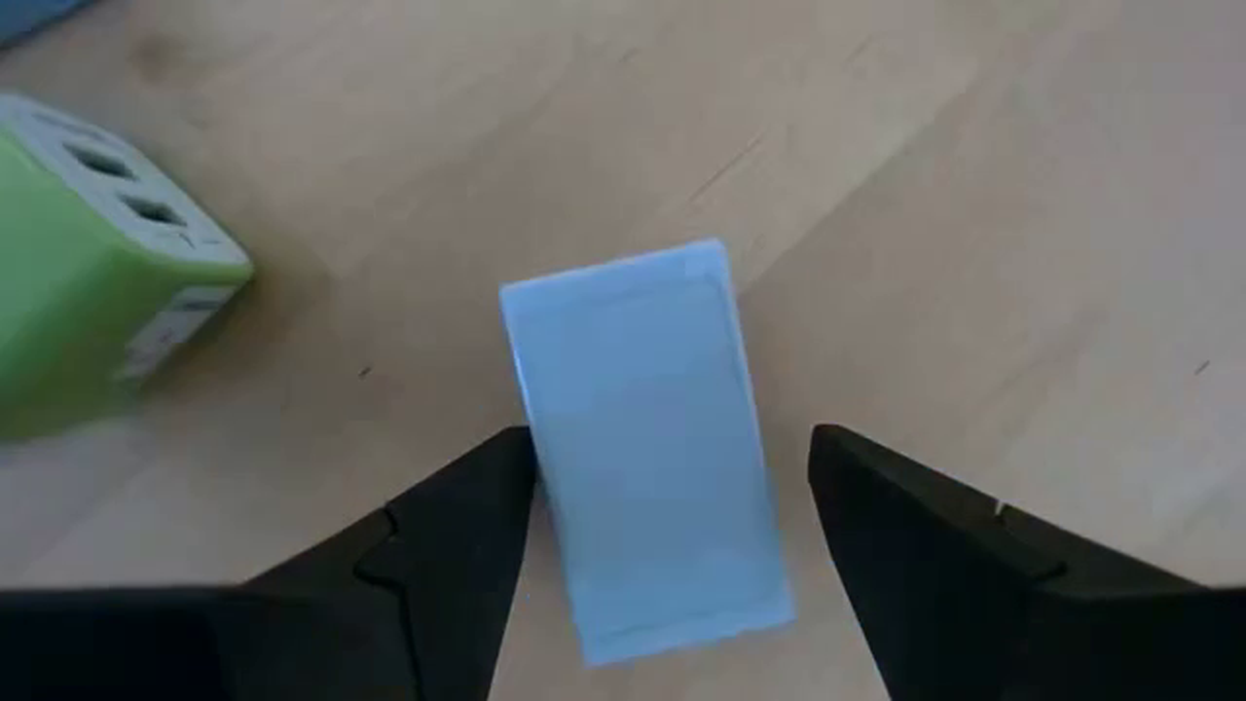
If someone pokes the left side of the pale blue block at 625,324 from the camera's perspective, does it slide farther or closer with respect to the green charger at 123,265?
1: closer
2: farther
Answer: 2
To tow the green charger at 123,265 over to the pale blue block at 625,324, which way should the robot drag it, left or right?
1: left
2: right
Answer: 2
